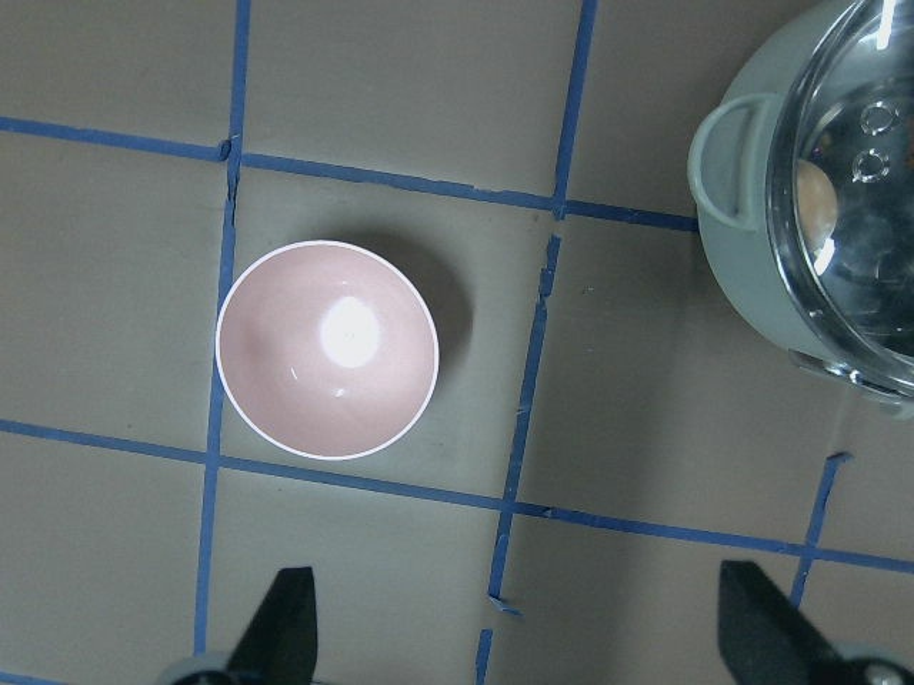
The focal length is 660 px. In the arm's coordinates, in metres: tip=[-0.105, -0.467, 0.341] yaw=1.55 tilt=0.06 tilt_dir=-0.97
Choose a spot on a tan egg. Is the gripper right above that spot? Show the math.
Tan egg: pixel (817, 200)
Spot straight below the gripper: (503, 352)
Error right in the picture ≈ 0.188 m
Error up in the picture ≈ 0.103 m
Picture right, in the arm's axes = (cos(yaw), sin(yaw)) = (cos(1.55), sin(1.55)) = (0.021, 1.000)
Picture up, in the arm's axes = (-sin(yaw), cos(yaw)) = (-1.000, 0.021)
Move = error right × picture right + error up × picture up = 0.188 × (0.021, 1.000) + 0.103 × (-1.000, 0.021) = (-0.099, 0.190) m
New position = tip + move = (-0.105, -0.467) + (-0.099, 0.190) = (-0.204, -0.277) m
Length of the move = √((-0.099)² + 0.190²) = 0.214 m
Lined up (within 0.02 m)? 0.214 ≥ 0.02, so no
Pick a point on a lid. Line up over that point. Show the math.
Lid: pixel (843, 153)
Spot straight below the gripper: (503, 352)
Error right in the picture ≈ 0.217 m
Error up in the picture ≈ 0.134 m
Picture right, in the arm's axes = (cos(yaw), sin(yaw)) = (cos(1.55), sin(1.55)) = (0.021, 1.000)
Picture up, in the arm's axes = (-sin(yaw), cos(yaw)) = (-1.000, 0.021)
Move = error right × picture right + error up × picture up = 0.217 × (0.021, 1.000) + 0.134 × (-1.000, 0.021) = (-0.129, 0.220) m
New position = tip + move = (-0.105, -0.467) + (-0.129, 0.220) = (-0.234, -0.247) m
Length of the move = √((-0.129)² + 0.220²) = 0.255 m
Lined up to begin with (within 0.02 m)? 0.255 ≥ 0.02, so no
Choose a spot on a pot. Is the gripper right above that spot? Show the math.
Pot: pixel (807, 274)
Spot straight below the gripper: (503, 352)
Error right in the picture ≈ 0.162 m
Error up in the picture ≈ 0.061 m
Picture right, in the arm's axes = (cos(yaw), sin(yaw)) = (cos(1.55), sin(1.55)) = (0.021, 1.000)
Picture up, in the arm's axes = (-sin(yaw), cos(yaw)) = (-1.000, 0.021)
Move = error right × picture right + error up × picture up = 0.162 × (0.021, 1.000) + 0.061 × (-1.000, 0.021) = (-0.058, 0.163) m
New position = tip + move = (-0.105, -0.467) + (-0.058, 0.163) = (-0.163, -0.304) m
Length of the move = √((-0.058)² + 0.163²) = 0.173 m
Lined up (within 0.02 m)? 0.173 ≥ 0.02, so no
